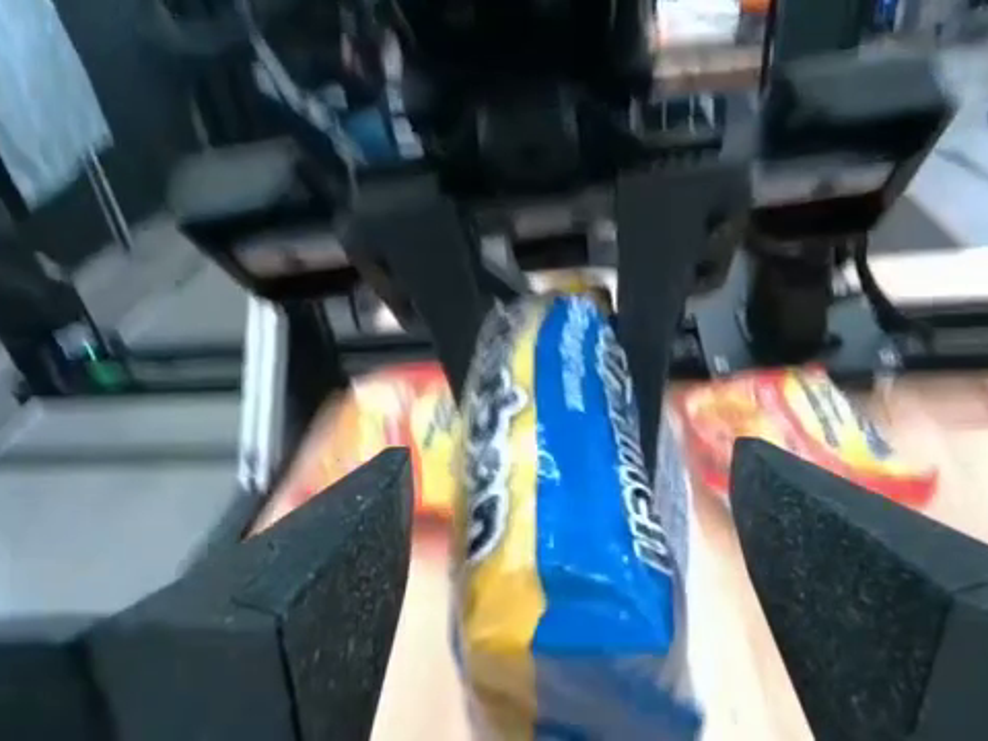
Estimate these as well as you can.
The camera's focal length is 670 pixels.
How much distance separates the camera from the packet near (571, 552)?
=> 3.5 in.
